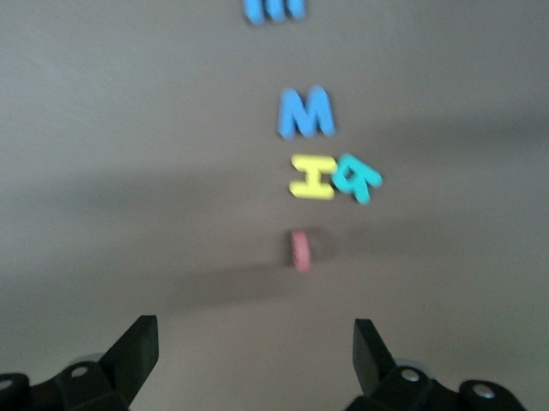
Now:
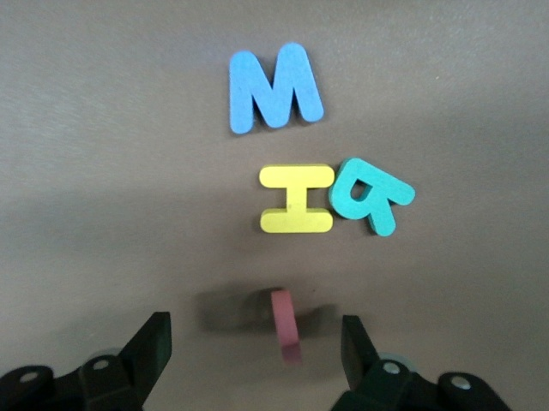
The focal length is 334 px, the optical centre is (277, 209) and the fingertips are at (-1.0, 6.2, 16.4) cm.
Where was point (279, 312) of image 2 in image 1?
[297, 246]
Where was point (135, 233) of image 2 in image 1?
[210, 193]
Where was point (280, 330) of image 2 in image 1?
[298, 256]
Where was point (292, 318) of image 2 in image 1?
[306, 249]
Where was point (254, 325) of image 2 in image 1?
[280, 252]
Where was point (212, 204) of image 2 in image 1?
[262, 177]
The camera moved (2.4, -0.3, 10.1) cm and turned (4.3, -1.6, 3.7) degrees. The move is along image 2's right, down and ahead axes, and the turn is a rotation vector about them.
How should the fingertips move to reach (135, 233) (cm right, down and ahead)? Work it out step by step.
In image 1: (210, 193)
Lens distortion: small
Without the rotation = (210, 193) rotated by (-4.3, 1.6, -3.7) degrees = (220, 222)
Disparity in x = 220 - 135 = 85 px
Pixels from centre = 220 - 277 = -57 px
Depth = (focal length · move right - pixels from centre · move ahead) / disparity = (334 · 2.4 - (-57) · 10.1) / 85 = (801.6 - (-575.7)) / 85 = 1377.3 / 85 = 16.2 cm
Right of the camera = (x - centre x) · depth / focal length = (135 - 277) · 16.2 / 334 = -6.9 cm
Down from the camera = (y - centre y) · depth / focal length = (233 - 209) · 16.2 / 334 = 1.2 cm
Offset = (right, down, depth) - fingertips = (-6.9, 1.2, 16.2) - (-1.0, 6.2, 16.4) = (-5.9, -5.0, -0.2) cm
If I closed now, would that point be between the fingertips? no
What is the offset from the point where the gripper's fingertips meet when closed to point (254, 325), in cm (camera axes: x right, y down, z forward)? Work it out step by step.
In image 1: (280, 252)
Lens distortion: small
Without the rotation = (280, 252) rotated by (-4.3, 1.6, -3.7) degrees = (293, 277)
Disparity in y = 277 - 325 = -48 px
Pixels from centre = 277 - 209 = 68 px
Depth = (focal length · move down - pixels from centre · move ahead) / disparity = (334 · (-0.3) - 68 · 10.1) / (-48) = (-100.2 - 686.8) / (-48) = -787 / (-48) = 16.4 cm
Right of the camera = (x - centre x) · depth / focal length = (254 - 277) · 16.4 / 334 = -1.1 cm
Down from the camera = (y - centre y) · depth / focal length = (325 - 209) · 16.4 / 334 = 5.7 cm
Offset = (right, down, depth) - fingertips = (-1.1, 5.7, 16.4) - (-1.0, 6.2, 16.4) = (-0.1, -0.5, 0.0) cm
If I closed now, would that point be between the fingertips? yes
